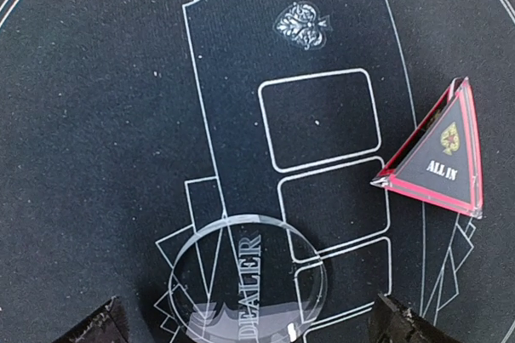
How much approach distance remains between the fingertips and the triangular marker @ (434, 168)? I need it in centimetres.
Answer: Moving straight along its axis, the tool tip reaches the level of the triangular marker @ (434, 168) after 3.4 centimeters.
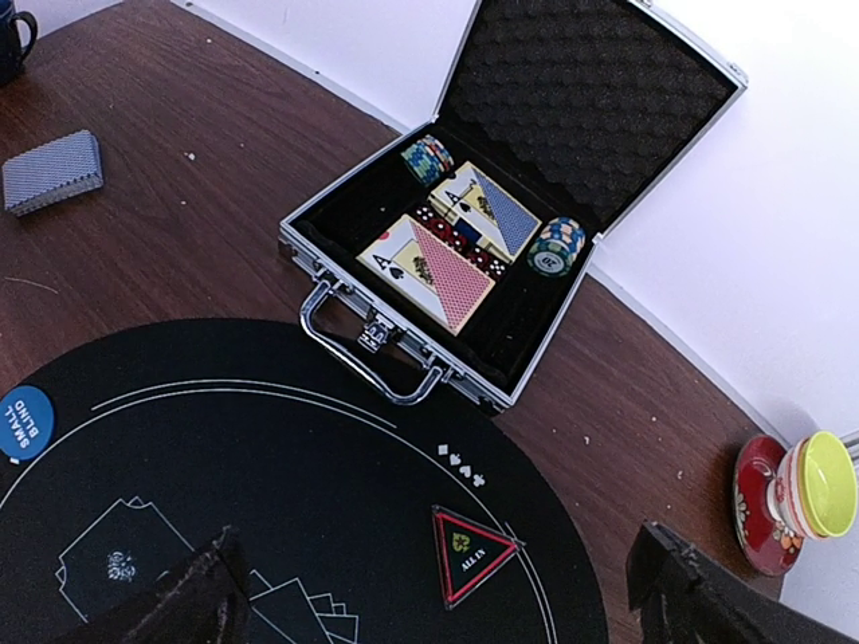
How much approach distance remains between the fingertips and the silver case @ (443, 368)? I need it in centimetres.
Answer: Moving straight along its axis, the tool tip reaches the level of the silver case after 20.1 centimeters.
